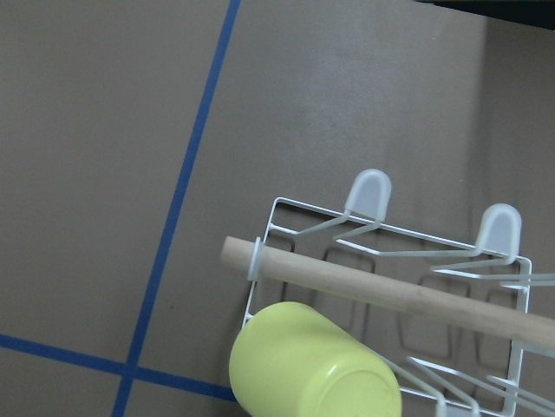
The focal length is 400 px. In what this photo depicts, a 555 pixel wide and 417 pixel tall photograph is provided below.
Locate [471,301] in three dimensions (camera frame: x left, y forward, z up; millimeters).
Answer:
(-86, 180, -42)

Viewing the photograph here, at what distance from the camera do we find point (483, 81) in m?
0.392

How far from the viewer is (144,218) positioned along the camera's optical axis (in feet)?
1.167

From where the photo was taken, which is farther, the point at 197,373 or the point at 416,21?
the point at 416,21

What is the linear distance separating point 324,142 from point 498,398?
263 millimetres

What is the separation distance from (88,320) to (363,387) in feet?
0.822

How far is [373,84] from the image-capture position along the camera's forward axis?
38.8 centimetres

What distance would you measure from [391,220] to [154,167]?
0.220m

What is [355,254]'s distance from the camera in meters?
0.353

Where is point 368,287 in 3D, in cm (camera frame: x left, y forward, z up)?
(-4.0, 17.8, -3.5)

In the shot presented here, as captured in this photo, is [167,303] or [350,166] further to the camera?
[350,166]

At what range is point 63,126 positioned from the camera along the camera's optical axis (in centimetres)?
37.1

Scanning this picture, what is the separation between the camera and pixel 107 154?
1.203 ft

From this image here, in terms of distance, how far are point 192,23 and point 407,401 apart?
1.303ft

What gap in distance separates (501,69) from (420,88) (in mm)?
86

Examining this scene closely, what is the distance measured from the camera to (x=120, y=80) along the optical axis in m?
0.382

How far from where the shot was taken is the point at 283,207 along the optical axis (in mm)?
359

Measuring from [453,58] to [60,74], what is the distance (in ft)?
1.251

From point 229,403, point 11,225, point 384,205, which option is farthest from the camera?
point 11,225

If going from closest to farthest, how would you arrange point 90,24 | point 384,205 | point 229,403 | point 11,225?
point 384,205 → point 229,403 → point 11,225 → point 90,24

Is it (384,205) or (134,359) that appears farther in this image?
(134,359)

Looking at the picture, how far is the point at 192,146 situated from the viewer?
1.215 feet

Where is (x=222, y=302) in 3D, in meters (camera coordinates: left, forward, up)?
(0.048, 0.343, -0.082)
